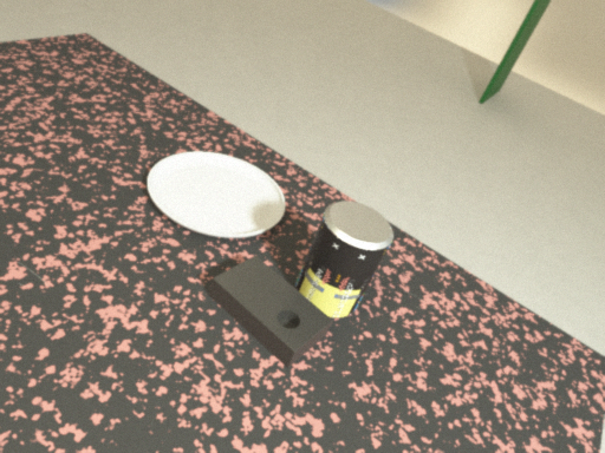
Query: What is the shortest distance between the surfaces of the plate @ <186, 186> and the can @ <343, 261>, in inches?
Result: 2.8 inches
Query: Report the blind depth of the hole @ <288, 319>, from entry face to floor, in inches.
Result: 0.5 inches
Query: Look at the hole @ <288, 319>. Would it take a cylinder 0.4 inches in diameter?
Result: yes
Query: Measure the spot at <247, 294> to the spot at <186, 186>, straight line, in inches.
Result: 8.2 inches
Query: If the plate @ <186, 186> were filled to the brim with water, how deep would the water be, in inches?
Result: 0.4 inches
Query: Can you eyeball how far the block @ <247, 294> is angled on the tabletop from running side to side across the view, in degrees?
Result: 40 degrees
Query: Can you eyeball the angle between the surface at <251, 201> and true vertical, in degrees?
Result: 90 degrees
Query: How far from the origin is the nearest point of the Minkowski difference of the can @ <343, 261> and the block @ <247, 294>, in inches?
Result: 0.4 inches
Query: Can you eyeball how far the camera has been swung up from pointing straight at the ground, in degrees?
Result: 54 degrees
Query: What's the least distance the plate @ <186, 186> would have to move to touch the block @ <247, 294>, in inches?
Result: 1.7 inches
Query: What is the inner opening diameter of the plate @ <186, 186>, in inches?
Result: 6.7 inches
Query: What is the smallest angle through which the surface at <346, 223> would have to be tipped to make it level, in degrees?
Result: 0 degrees
